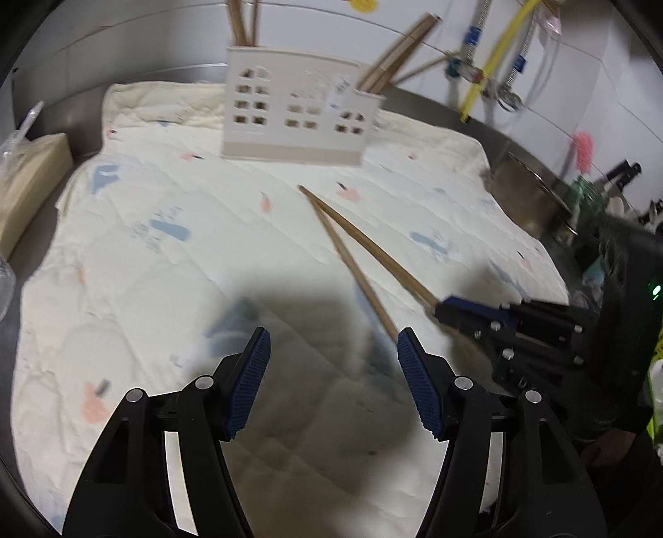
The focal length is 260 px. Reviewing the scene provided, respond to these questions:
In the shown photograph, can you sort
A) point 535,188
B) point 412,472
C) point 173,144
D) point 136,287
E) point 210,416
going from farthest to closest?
point 535,188
point 173,144
point 136,287
point 412,472
point 210,416

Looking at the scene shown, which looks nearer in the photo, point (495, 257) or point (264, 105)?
point (264, 105)

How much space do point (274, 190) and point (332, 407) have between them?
21.0 cm

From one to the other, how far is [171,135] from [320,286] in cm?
31.5

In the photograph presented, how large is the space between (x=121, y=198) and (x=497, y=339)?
0.344m

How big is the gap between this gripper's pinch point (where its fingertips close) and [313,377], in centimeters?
3.5

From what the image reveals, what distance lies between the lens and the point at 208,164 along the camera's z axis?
0.260 m

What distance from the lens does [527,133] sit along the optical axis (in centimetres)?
43.9

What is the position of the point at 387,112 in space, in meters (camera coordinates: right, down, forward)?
(0.094, -0.271, 0.382)

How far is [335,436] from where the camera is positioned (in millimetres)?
120

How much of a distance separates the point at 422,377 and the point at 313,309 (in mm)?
101

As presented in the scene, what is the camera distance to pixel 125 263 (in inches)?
6.02

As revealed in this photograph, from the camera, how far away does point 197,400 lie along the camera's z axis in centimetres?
6.3

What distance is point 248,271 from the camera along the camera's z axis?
18.1cm

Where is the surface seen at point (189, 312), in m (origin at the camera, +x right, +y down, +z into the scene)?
(-0.095, 0.030, 0.148)

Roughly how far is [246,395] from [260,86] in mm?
284

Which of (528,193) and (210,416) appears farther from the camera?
(528,193)

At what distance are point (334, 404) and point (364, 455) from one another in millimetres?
36

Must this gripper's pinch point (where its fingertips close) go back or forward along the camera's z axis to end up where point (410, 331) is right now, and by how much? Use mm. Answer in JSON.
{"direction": "back", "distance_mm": 20}

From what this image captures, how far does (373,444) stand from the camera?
0.120 meters

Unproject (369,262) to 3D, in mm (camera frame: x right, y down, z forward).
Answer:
(30, -4, 214)

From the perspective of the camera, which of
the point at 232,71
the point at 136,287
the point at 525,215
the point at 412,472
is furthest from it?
the point at 525,215

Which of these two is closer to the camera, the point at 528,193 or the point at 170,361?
the point at 170,361

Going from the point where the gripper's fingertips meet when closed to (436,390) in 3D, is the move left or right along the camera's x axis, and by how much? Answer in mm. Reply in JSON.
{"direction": "right", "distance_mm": 34}

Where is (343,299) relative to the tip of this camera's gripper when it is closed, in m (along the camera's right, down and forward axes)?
(0.007, -0.011, 0.054)

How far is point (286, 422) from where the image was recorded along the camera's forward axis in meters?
0.121

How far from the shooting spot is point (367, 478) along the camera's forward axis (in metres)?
0.105
